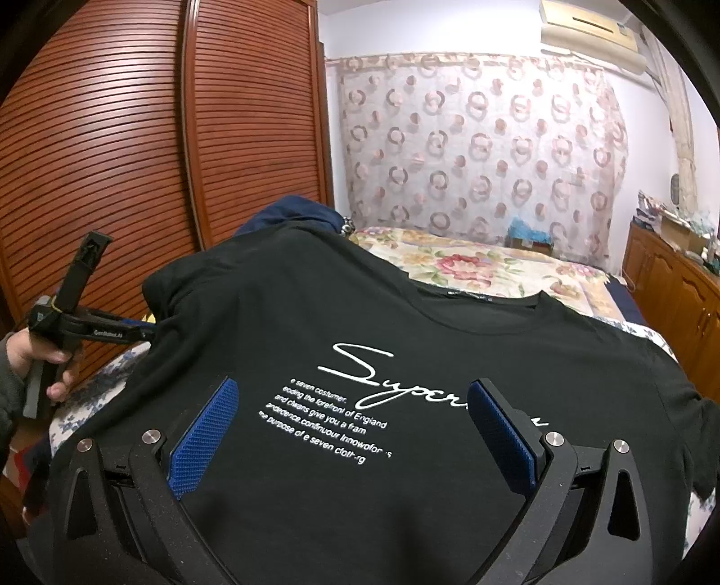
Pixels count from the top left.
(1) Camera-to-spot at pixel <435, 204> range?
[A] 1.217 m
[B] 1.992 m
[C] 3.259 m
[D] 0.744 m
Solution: [B] 1.992 m
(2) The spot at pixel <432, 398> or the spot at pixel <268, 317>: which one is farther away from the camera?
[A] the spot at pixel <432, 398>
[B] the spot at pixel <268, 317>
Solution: [B] the spot at pixel <268, 317>
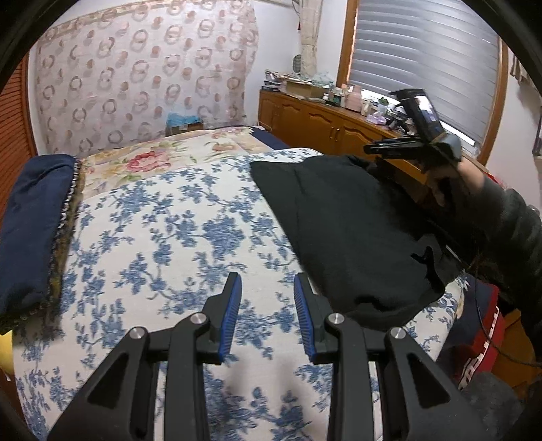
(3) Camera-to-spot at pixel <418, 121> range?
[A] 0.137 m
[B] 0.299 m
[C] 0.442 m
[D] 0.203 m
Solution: [D] 0.203 m
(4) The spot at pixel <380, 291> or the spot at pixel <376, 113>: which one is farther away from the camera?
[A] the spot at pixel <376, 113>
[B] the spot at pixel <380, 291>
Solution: [A] the spot at pixel <376, 113>
